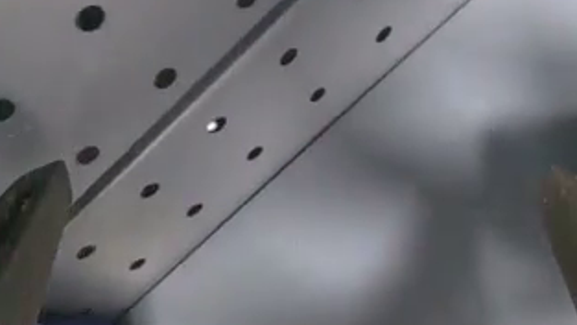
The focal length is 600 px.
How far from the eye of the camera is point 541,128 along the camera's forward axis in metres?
0.169

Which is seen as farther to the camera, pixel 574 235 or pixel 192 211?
pixel 192 211

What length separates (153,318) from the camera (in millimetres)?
187

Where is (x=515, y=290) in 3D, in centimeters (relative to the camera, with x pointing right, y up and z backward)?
(5.8, -3.3, -15.6)

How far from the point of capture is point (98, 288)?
17.4 cm

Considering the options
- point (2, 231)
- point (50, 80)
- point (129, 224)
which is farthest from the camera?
point (129, 224)

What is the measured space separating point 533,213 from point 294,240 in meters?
0.066

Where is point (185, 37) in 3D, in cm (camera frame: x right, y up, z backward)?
(-2.2, 2.7, -13.4)

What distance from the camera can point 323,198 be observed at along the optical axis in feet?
0.597

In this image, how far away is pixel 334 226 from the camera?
17.8 centimetres

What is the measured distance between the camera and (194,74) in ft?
0.466

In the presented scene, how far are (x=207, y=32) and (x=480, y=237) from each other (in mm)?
89

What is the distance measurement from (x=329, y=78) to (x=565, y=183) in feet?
0.248

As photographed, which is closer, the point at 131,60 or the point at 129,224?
the point at 131,60

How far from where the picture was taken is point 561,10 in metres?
0.180

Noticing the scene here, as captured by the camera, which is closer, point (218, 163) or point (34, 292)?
point (34, 292)

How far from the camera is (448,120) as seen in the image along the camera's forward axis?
17.8cm

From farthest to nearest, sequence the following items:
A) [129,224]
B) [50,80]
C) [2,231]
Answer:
[129,224], [50,80], [2,231]

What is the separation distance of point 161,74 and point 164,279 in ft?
0.263

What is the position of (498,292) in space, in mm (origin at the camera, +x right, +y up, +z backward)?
(54, -34, -157)

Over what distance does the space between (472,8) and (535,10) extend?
0.017m

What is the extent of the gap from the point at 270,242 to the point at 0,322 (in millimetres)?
104

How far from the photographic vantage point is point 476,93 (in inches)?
7.00
